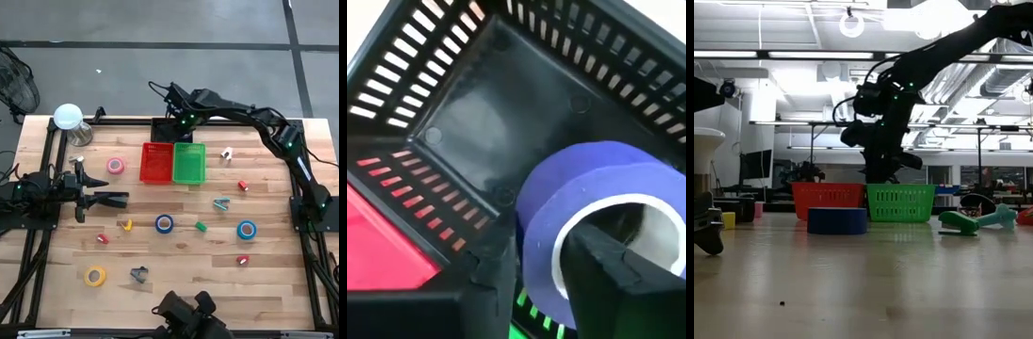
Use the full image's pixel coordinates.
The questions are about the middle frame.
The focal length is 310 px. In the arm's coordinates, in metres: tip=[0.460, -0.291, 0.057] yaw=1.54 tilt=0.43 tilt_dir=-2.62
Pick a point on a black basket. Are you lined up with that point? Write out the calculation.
Black basket: pixel (485, 103)
Going straight down, the gripper lands at: (539, 221)
Gap right in the image ≈ -0.035 m
Gap up in the image ≈ 0.054 m
Image right, in the arm's axes = (cos(yaw), sin(yaw)) = (cos(1.54), sin(1.54)) = (0.031, 1.000)
Image up, in the arm's axes = (-sin(yaw), cos(yaw)) = (-1.000, 0.031)
Move = gap right × image right + gap up × image up = -0.035 × (0.031, 1.000) + 0.054 × (-1.000, 0.031) = (-0.055, -0.033) m
Goal = tip + move = (0.460, -0.291) + (-0.055, -0.033) = (0.405, -0.324) m
Distance to move = √((-0.055)² + (-0.033)²) = 0.064 m
Lined up (within 0.02 m)? 0.064 ≥ 0.02, so no
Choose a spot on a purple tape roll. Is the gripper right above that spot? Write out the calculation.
Purple tape roll: pixel (617, 179)
Going straight down, the gripper lands at: (539, 221)
Gap right in the image ≈ 0.024 m
Gap up in the image ≈ 0.017 m
Image right, in the arm's axes = (cos(yaw), sin(yaw)) = (cos(1.54), sin(1.54)) = (0.031, 1.000)
Image up, in the arm's axes = (-sin(yaw), cos(yaw)) = (-1.000, 0.031)
Move = gap right × image right + gap up × image up = 0.024 × (0.031, 1.000) + 0.017 × (-1.000, 0.031) = (-0.016, 0.025) m
Goal = tip + move = (0.460, -0.291) + (-0.016, 0.025) = (0.444, -0.266) m
Distance to move = √((-0.016)² + 0.025²) = 0.030 m
Lined up (within 0.02 m)? 0.030 ≥ 0.02, so no
